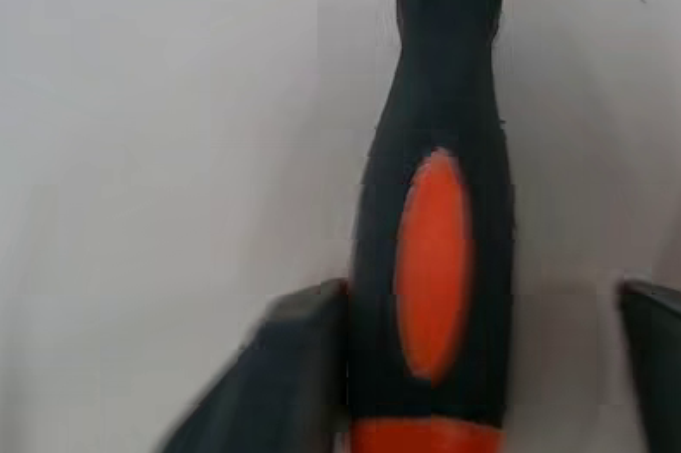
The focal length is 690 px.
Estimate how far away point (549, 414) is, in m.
0.095
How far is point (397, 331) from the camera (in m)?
0.089
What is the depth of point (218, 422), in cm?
6.8
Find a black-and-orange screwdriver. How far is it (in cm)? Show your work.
Position in the image: (431, 200)
Edges: (363, 176), (508, 180)
Span in the image = √((508 − 363)² + (180 − 176)²) = 145 px
Physical span ≈ 2.1 cm
Distance from the camera = focal length × physical span ÷ span in the image = 690 × 2.1 ÷ 145 = 10.0 cm
